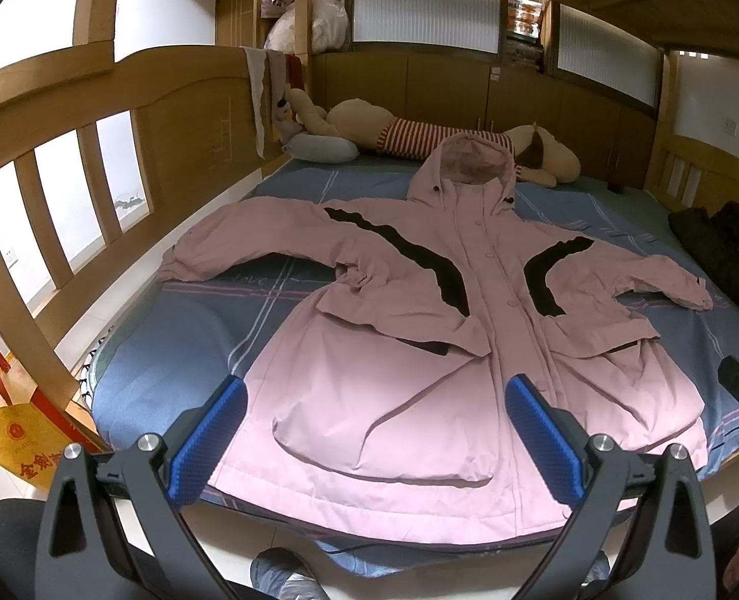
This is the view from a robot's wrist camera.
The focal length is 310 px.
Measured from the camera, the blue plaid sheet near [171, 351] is 37.7 cm away.
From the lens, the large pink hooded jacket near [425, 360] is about 31.4 cm away.
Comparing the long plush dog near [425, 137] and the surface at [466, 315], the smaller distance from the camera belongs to the surface at [466, 315].
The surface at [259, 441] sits 25.6 cm from the camera.
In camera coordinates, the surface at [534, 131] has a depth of 98.6 cm.
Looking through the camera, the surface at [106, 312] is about 43.2 cm away.
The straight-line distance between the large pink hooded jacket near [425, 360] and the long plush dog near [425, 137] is 102.5 cm.
